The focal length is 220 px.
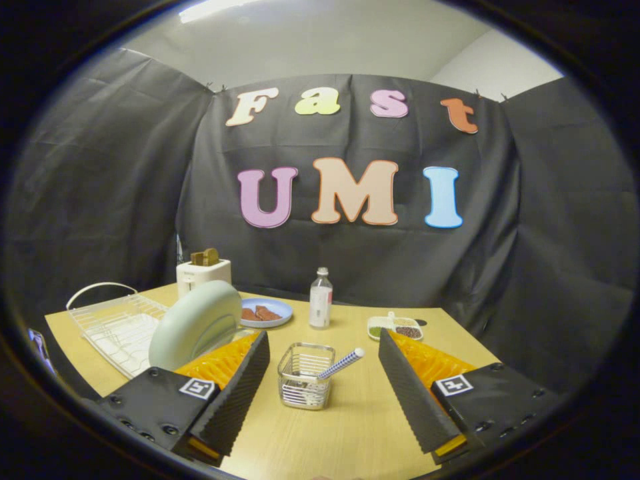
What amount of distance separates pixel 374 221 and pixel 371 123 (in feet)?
1.841

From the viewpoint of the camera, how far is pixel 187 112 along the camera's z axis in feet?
2.890

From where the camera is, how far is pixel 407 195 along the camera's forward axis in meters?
0.864

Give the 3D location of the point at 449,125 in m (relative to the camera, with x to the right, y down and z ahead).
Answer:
(0.629, -0.664, 0.797)

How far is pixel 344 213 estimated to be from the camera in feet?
3.024

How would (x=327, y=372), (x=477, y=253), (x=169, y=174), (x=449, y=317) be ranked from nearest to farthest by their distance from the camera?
1. (x=327, y=372)
2. (x=449, y=317)
3. (x=477, y=253)
4. (x=169, y=174)

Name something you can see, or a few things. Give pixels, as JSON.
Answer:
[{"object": "plate", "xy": [193, 325]}]

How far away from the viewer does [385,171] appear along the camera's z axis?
88.4 cm

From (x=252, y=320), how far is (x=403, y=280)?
622mm

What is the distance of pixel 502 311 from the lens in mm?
689

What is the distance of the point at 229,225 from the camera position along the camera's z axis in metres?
1.007

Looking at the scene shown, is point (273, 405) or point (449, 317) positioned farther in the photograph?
point (449, 317)

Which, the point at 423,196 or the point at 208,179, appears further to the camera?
the point at 208,179

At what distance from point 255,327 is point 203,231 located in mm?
731

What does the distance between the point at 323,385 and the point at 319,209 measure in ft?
2.649

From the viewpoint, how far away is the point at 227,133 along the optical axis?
1009 millimetres

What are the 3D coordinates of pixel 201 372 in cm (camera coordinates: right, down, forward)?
(-5.8, 7.1, 7.3)

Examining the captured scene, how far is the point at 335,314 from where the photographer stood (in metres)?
0.671
